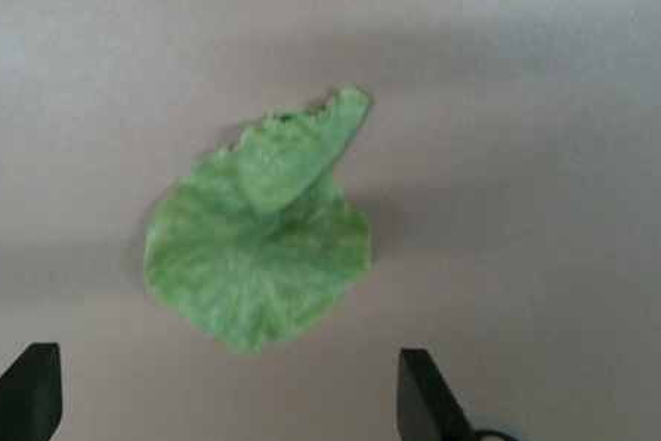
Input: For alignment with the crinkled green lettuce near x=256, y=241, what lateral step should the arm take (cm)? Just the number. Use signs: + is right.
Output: +0.5
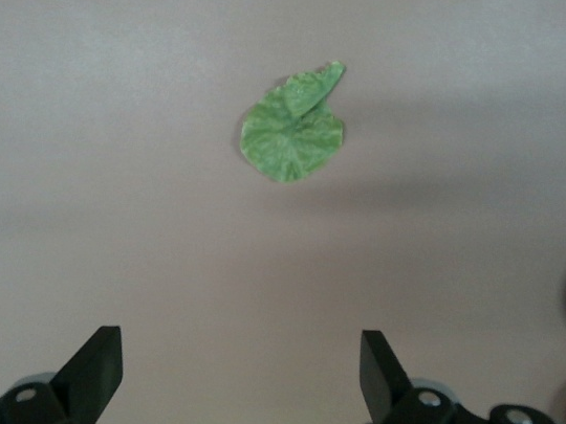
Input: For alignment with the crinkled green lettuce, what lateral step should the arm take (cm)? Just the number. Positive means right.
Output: +3.6
